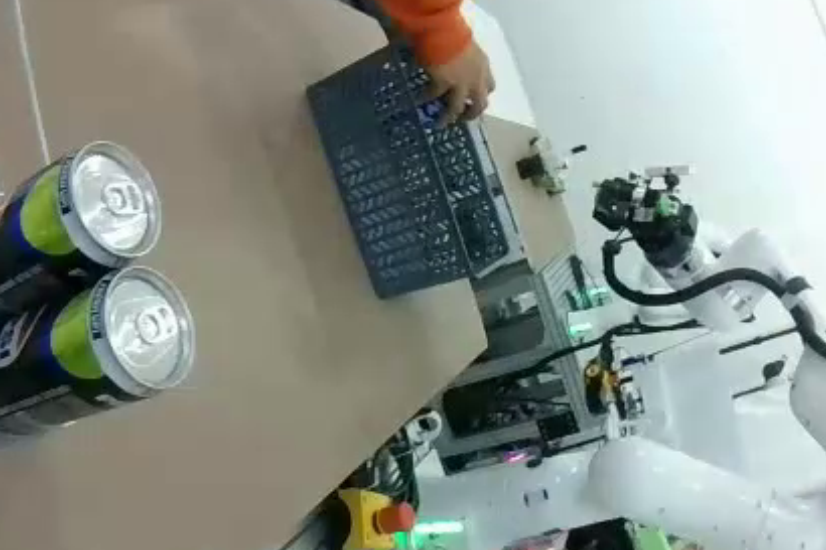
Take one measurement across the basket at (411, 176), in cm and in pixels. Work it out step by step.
Physical size ≈ 27.8 cm
Edges: (368, 56), (448, 280)
Size in the image = √((448 - 368)² + (280 - 56)²) = 238 px
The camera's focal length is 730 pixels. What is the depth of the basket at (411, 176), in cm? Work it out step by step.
Depth = focal length × physical size / size in the image = 730 × 27.8 / 238 = 85.3 cm
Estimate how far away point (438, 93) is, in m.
0.790
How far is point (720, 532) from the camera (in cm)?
86.4
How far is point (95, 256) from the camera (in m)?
0.289
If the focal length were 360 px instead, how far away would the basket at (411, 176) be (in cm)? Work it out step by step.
Depth = focal length × physical size / size in the image = 360 × 27.8 / 238 = 42.1 cm
